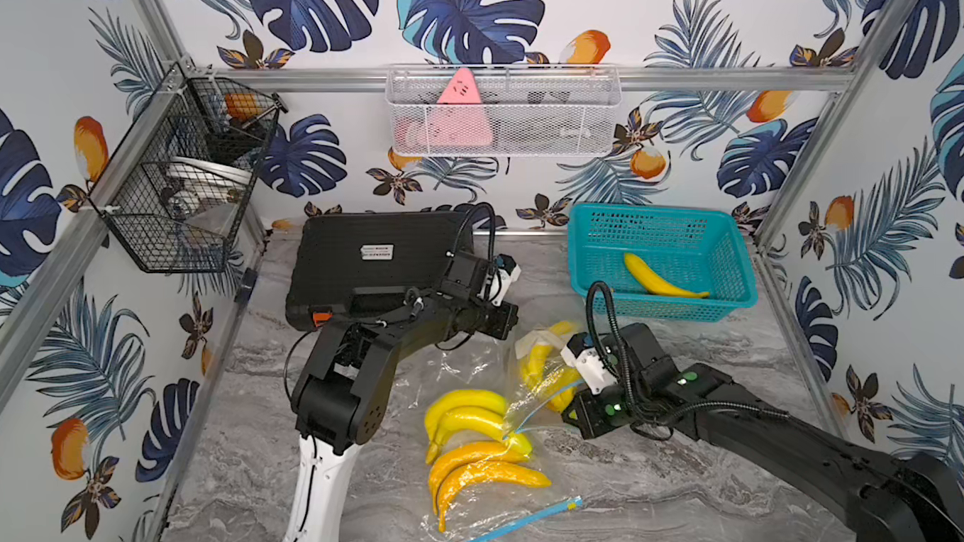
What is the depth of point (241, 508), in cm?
85.4
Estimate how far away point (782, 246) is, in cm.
121.4
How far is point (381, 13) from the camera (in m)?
0.88
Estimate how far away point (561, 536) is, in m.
0.83
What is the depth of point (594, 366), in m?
0.78
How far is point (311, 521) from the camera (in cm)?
62.5
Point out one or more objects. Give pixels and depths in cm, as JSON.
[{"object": "black plastic tool case", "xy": [370, 262], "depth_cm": 109.2}, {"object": "pink triangular item", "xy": [459, 113], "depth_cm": 93.9}, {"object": "black wire basket", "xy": [174, 196], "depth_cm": 85.1}]
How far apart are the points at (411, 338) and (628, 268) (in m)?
0.65
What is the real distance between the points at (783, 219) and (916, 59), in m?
0.40
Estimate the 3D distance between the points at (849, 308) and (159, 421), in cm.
125.1
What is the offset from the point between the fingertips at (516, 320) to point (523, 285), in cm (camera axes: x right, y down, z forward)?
2.1, -7.0, 11.6
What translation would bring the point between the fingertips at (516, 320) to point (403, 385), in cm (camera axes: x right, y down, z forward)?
-20.7, 11.2, -8.8
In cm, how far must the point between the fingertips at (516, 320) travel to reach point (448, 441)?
26.7
